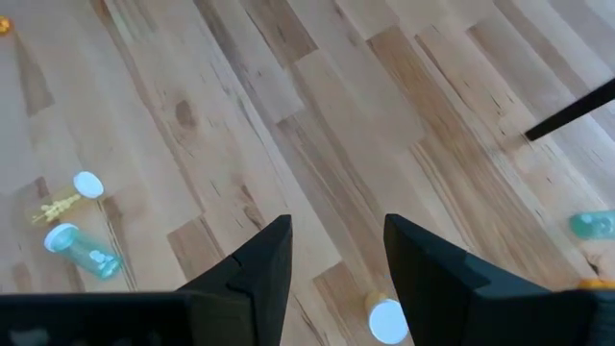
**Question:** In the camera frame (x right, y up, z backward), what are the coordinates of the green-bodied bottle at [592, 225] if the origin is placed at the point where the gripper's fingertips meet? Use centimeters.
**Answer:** 23.2, -2.7, -15.9

